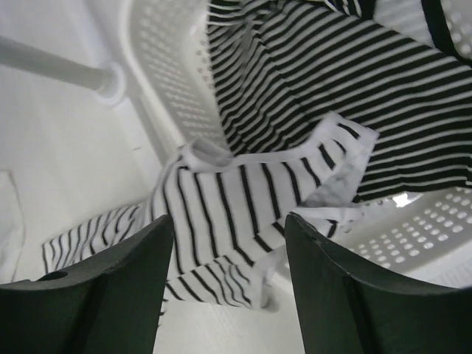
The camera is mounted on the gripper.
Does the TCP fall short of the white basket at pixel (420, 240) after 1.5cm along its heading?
yes
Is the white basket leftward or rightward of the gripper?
right
